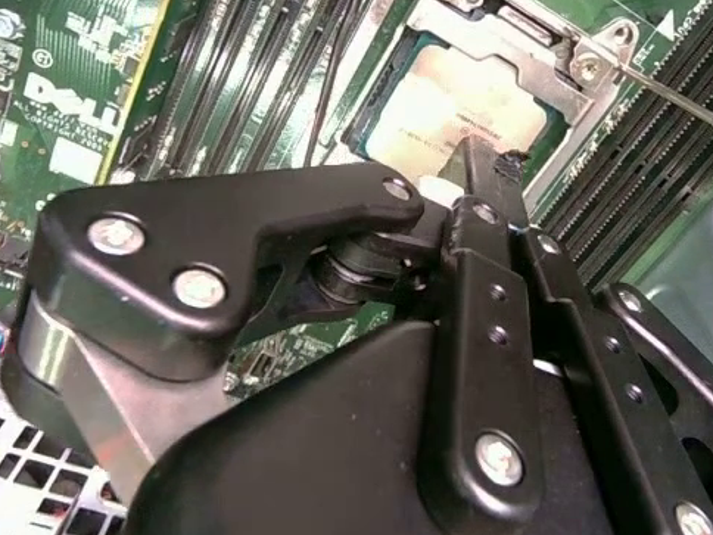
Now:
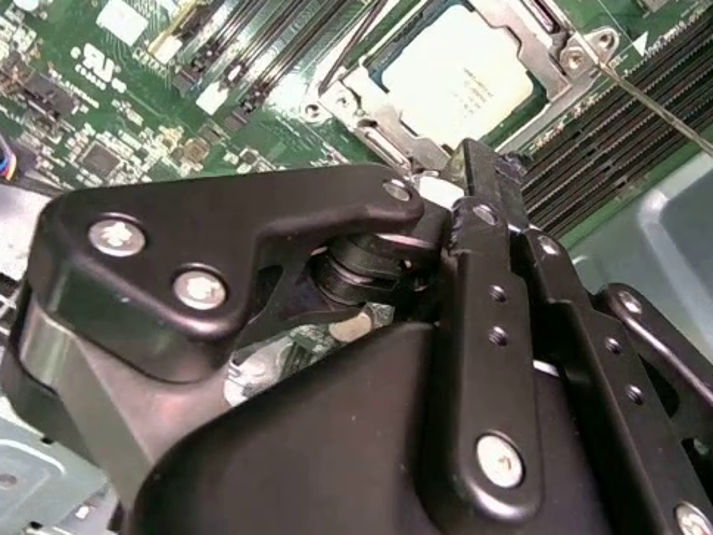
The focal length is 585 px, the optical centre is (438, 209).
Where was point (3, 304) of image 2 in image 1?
[54, 467]
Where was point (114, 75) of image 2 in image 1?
hidden
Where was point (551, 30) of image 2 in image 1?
[550, 42]
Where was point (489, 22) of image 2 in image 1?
[473, 55]
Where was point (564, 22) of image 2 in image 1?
[564, 29]
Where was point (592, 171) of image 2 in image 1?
[646, 189]
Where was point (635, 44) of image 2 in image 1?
[660, 29]
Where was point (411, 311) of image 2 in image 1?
on the gripper
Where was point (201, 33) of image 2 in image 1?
[158, 153]
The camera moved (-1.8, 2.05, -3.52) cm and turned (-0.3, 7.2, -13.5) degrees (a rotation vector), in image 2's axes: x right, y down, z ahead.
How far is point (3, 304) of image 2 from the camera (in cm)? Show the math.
In image 1: (54, 467)
Lens distortion: small
Corrected for the turn = (54, 467) rotated by (0.3, -7.2, 13.5) degrees = (-117, 375)
Disparity in x = -117 − 3 = -120 px
Pixels from centre = -117 − 438 = -555 px
Depth = (focal length × move right − pixels from centre × move ahead) ÷ disparity = (585 × (-1.8) − (-555) × (-3.52)) ÷ (-120) = (-1053 − 1953.6) ÷ (-120) = -3006.6 ÷ (-120) = 25.1 cm
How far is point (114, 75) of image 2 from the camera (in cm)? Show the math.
In image 1: hidden, so can't triangulate
Estimated depth ≈ 20.7 cm
